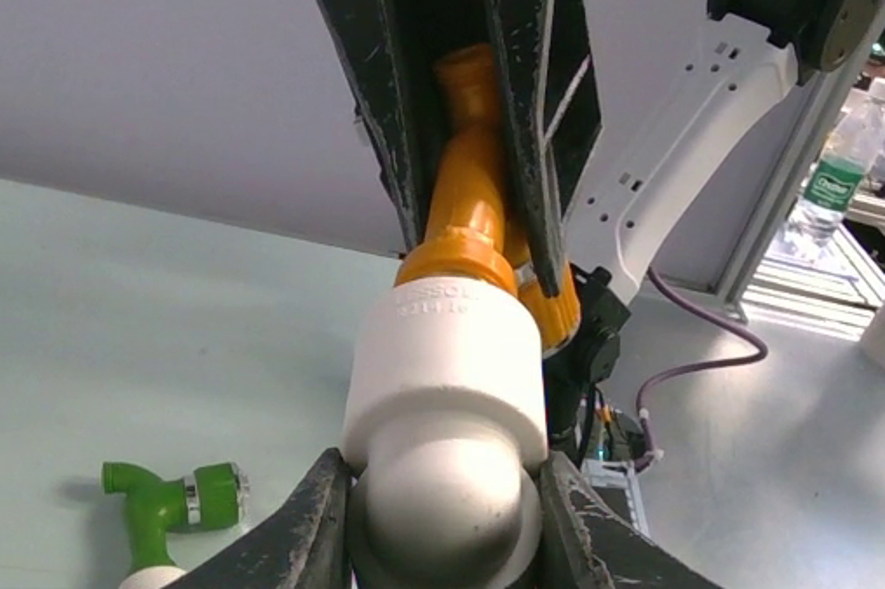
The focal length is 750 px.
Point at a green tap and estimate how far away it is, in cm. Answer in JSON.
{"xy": [194, 502], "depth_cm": 44.1}
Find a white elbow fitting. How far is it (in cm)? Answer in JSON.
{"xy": [445, 406], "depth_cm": 12.3}
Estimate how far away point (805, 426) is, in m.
0.70
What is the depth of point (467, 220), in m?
0.17
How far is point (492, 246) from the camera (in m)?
0.16
